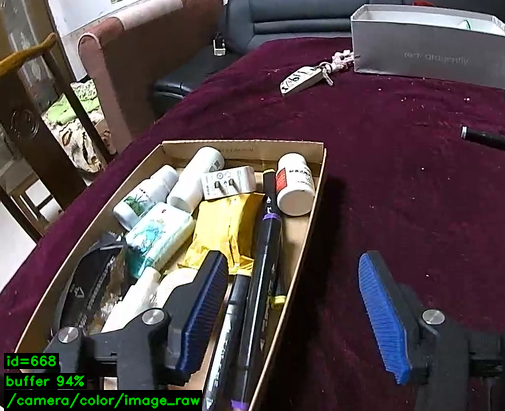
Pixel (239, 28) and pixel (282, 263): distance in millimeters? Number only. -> 1565
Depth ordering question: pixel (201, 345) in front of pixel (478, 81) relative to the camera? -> Yes.
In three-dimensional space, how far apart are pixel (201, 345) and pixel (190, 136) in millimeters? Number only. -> 370
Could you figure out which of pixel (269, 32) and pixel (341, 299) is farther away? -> pixel (269, 32)
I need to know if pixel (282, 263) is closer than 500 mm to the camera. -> Yes.
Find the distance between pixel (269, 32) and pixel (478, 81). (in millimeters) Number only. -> 1282
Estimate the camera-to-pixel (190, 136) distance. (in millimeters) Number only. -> 418
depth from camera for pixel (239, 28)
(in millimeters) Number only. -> 1435
